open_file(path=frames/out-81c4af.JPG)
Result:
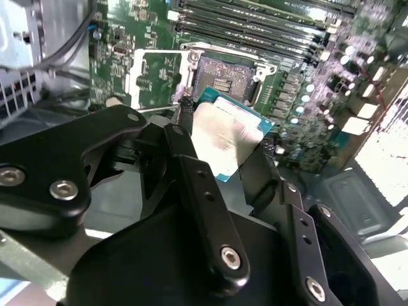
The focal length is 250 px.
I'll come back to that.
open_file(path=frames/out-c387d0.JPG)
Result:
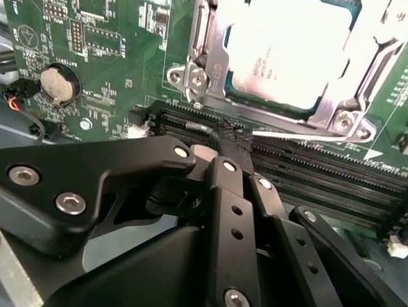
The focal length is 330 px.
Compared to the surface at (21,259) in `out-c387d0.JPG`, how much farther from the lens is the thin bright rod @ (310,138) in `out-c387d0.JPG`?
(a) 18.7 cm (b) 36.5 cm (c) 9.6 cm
(c)
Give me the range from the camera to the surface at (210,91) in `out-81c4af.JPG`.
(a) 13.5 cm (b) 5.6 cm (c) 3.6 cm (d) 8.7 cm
(a)
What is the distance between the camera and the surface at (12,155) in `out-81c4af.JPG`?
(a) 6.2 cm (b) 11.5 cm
(a)
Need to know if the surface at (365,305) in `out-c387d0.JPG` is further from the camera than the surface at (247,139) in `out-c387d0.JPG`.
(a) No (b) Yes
(a)
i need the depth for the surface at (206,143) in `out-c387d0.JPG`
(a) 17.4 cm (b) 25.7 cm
(a)
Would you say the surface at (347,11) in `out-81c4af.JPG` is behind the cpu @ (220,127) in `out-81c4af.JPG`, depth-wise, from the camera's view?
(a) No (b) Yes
(b)
